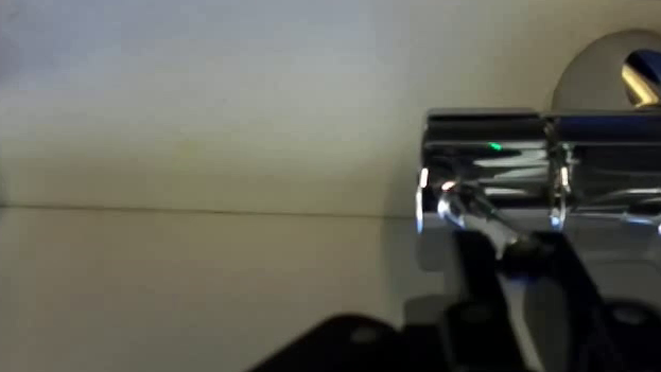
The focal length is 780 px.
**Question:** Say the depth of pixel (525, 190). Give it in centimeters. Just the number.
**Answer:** 21.3

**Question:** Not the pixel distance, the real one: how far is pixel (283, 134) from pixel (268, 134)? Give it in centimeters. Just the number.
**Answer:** 0.5

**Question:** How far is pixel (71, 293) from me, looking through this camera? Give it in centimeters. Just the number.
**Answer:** 24.4

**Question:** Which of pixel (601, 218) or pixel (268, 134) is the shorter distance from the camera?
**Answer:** pixel (601, 218)

